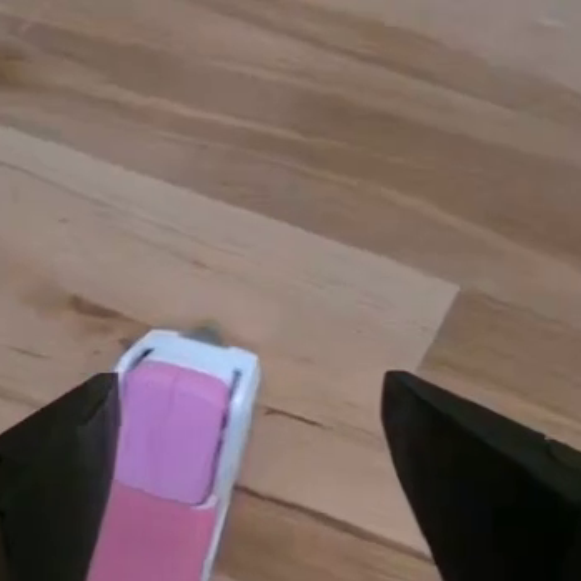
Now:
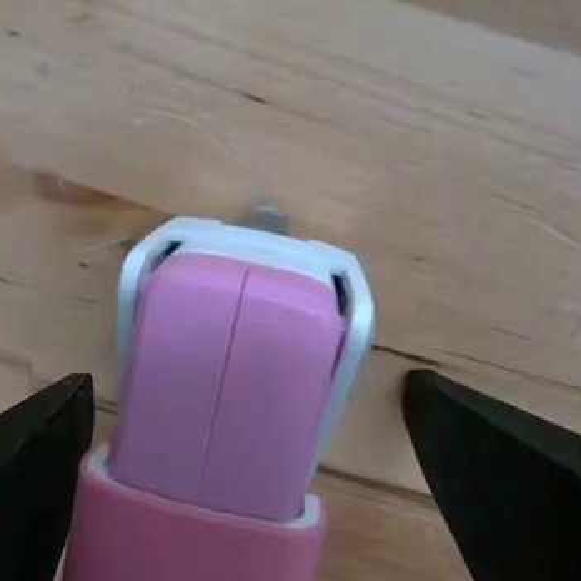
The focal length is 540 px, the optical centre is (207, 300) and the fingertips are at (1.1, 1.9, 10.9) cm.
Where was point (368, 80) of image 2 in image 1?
[264, 259]
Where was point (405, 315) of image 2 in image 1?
[294, 392]
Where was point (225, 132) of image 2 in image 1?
[183, 281]
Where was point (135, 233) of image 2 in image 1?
[129, 335]
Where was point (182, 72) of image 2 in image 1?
[158, 247]
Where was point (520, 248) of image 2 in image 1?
[358, 356]
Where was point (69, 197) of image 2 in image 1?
[91, 311]
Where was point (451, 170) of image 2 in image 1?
[315, 310]
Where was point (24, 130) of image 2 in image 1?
[66, 272]
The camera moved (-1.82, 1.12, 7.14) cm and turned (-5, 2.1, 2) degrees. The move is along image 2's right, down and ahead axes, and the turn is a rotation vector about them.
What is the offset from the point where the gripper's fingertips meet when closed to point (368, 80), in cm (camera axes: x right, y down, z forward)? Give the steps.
Match in image 1: (264, 259)
Lens distortion: small
Corrected for the turn = (264, 259) rotated by (5, -2.1, -2) degrees = (242, 210)
Shift in y = 210 − 80 = 130 px
Pixels from centre = 210 − 300 = -90 px
Depth = (focal length × move down − pixels from centre × move ahead) ÷ shift = (540 × 1.12 − (-90) × 7.14) ÷ 130 = (604.8 − (-642.6)) ÷ 130 = 1247.4 ÷ 130 = 9.6 cm
Right of the camera = (x − centre x) × depth ÷ focal length = (368 − 207) × 9.6 ÷ 540 = 2.9 cm
Down from the camera = (y − centre y) × depth ÷ focal length = (80 − 300) × 9.6 ÷ 540 = -3.9 cm
From the fingertips = (right, down, depth) − fingertips = (2.9, -3.9, 9.6) − (1.1, 1.9, 10.9) = (1.8, -5.8, -1.3) cm
Would the fingertips close on that exact spot? no
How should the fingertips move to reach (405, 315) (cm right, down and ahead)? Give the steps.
Match in image 1: (294, 392)
Lens distortion: small
Corrected for the turn = (294, 392) rotated by (5, -2.1, -2) degrees = (275, 341)
Shift in x = 275 − 405 = -130 px
Pixels from centre = 275 − 207 = 68 px
Depth = (focal length × move right − pixels from centre × move ahead) ÷ shift = (540 × (-1.82) − 68 × 7.14) ÷ (-130) = (-982.8 − 485.52) ÷ (-130) = -1468.32 ÷ (-130) = 11.3 cm
Right of the camera = (x − centre x) × depth ÷ focal length = (405 − 207) × 11.3 ÷ 540 = 4.1 cm
Down from the camera = (y − centre y) × depth ÷ focal length = (315 − 300) × 11.3 ÷ 540 = 0.3 cm
From the fingertips = (right, down, depth) − fingertips = (4.1, 0.3, 11.3) − (1.1, 1.9, 10.9) = (3.0, -1.6, 0.4) cm
Would the fingertips close on that exact spot? maybe
